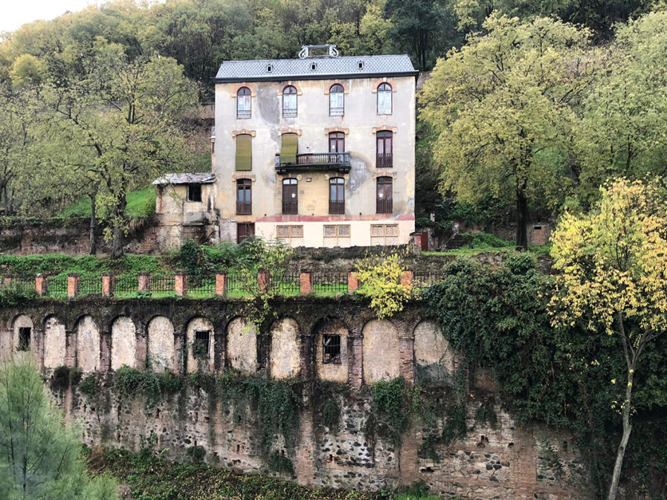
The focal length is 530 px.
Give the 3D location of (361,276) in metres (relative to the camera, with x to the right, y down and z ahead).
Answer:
(1.07, 1.01, 19.95)

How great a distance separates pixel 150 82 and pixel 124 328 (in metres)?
16.4

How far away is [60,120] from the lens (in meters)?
29.9

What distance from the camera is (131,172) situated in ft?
99.6

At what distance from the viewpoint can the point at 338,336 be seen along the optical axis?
20769 millimetres

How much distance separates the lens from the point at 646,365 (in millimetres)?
16810

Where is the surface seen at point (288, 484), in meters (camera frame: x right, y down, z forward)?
(-1.71, 9.00, 20.20)

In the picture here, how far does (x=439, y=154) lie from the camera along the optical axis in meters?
28.5

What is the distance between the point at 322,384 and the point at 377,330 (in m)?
2.98

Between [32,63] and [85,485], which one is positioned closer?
[85,485]

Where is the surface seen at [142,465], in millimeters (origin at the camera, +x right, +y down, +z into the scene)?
(-7894, 8905, 21714)

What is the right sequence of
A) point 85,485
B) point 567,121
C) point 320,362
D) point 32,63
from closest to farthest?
point 85,485
point 320,362
point 567,121
point 32,63

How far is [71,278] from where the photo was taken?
77.0 ft

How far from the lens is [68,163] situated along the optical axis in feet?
96.2

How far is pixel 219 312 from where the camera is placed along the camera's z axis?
21.8m

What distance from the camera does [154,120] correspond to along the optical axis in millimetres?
31372

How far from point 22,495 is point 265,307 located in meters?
10.7

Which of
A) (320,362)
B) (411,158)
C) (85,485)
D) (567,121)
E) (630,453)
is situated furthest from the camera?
(411,158)

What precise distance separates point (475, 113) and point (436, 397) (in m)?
14.4

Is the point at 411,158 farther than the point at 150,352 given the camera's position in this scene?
Yes

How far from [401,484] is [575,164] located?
1769 centimetres

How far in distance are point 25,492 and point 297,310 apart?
36.3ft

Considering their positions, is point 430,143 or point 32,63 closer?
point 430,143
